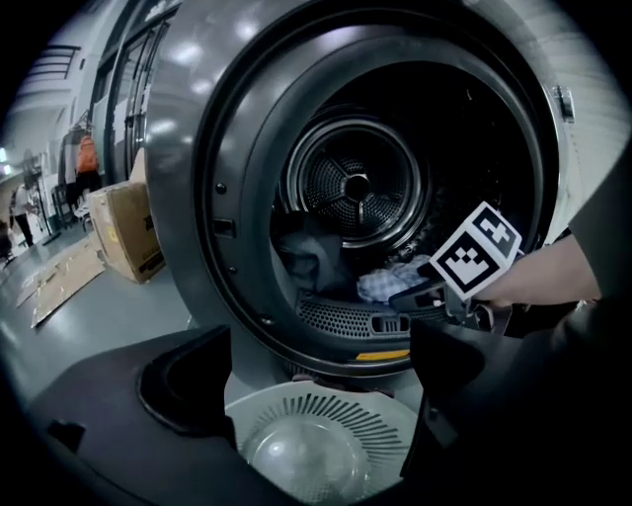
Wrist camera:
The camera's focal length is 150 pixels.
farther from lens, point (221, 313) or the dark grey front-loading machine at (188, 178) - point (221, 313)
estimated depth of point (280, 299) - 148 millimetres
distance from the dark grey front-loading machine at (188, 178) to point (205, 275) - 83 millimetres
point (383, 138) depth from viewpoint - 432 millimetres
point (190, 218) camera distance - 91 millimetres
camera depth of point (205, 275) - 116 millimetres
point (373, 294) depth - 309 millimetres
